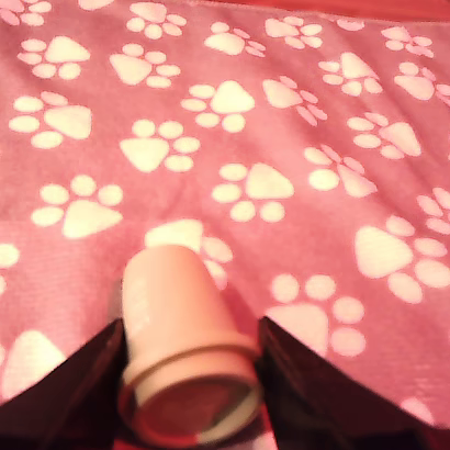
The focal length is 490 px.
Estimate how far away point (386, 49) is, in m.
0.271
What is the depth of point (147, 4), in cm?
26.8
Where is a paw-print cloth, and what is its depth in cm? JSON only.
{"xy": [19, 136], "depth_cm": 18.9}
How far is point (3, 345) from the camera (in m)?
0.135
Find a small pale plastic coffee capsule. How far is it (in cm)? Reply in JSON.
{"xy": [190, 390], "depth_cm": 10.5}
